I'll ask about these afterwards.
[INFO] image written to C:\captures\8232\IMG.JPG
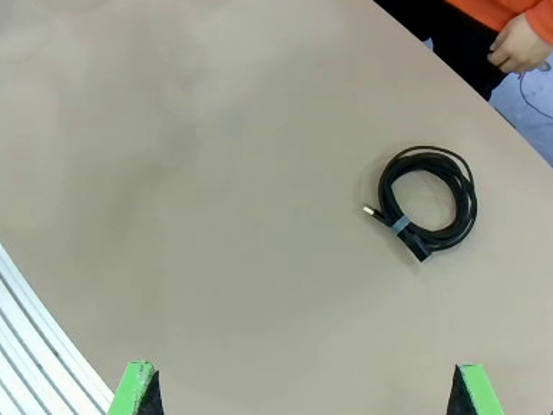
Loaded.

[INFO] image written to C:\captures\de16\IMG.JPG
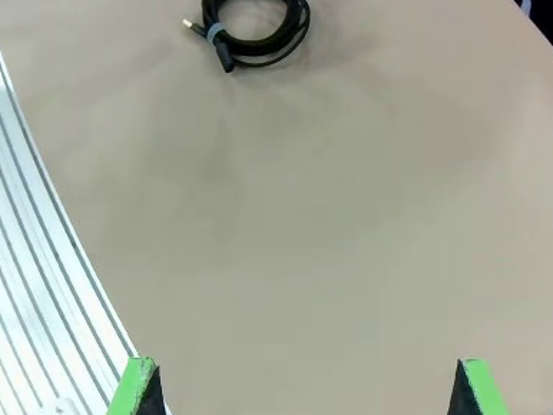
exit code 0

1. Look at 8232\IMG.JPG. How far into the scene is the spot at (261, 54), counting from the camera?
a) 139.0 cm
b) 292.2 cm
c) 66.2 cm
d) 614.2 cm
c
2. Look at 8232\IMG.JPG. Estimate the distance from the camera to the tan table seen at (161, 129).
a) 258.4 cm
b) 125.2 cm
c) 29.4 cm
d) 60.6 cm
d
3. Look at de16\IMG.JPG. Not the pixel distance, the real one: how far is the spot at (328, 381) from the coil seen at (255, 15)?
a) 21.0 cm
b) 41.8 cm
b
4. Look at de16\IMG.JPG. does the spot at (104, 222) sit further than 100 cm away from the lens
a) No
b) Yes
a
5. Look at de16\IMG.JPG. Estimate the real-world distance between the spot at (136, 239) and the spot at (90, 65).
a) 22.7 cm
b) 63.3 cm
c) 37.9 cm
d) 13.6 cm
a
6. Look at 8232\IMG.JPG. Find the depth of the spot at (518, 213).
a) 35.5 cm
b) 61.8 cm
b
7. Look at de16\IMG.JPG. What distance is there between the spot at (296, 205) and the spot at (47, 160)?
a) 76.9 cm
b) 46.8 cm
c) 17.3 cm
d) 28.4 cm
d
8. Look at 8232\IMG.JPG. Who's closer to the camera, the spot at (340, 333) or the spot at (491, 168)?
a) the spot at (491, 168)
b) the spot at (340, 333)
b
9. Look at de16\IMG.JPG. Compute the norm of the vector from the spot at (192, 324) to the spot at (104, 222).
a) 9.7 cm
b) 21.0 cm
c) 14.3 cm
c
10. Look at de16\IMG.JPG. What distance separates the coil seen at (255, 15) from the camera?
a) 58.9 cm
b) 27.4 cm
a
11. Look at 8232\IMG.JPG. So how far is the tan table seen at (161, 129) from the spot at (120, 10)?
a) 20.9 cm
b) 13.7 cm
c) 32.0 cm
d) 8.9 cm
a
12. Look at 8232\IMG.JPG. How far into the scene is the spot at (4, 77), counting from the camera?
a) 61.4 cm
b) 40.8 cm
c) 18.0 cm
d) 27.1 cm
a
